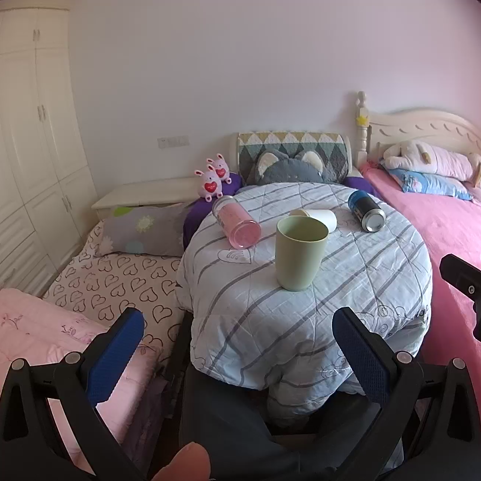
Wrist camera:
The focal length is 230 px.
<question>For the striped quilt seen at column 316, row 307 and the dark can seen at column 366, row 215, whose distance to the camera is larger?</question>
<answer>dark can</answer>
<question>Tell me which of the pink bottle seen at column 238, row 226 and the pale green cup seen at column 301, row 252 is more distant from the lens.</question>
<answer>pink bottle</answer>
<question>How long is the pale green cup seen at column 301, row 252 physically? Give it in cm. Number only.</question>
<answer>12.2</answer>
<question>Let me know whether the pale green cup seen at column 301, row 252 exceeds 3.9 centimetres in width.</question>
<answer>Yes</answer>
